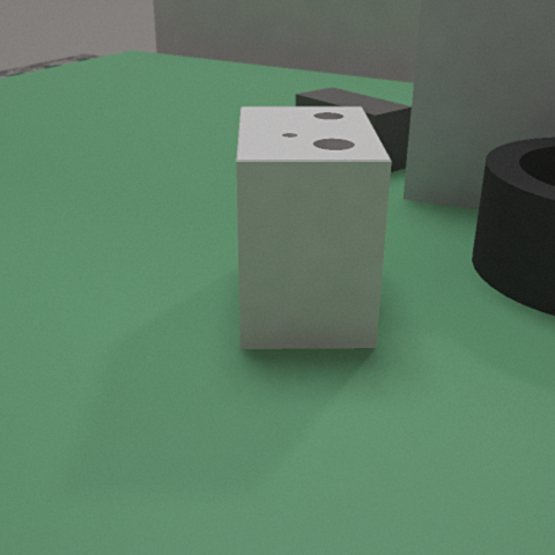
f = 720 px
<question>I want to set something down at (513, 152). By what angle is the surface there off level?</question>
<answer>Approximately 0 deg.</answer>
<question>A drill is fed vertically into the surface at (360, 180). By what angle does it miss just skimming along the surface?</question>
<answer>Approximately 0 deg.</answer>
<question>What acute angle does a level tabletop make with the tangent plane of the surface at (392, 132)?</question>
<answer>Approximately 90 deg.</answer>
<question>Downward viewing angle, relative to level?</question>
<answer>Approximately 27 deg.</answer>
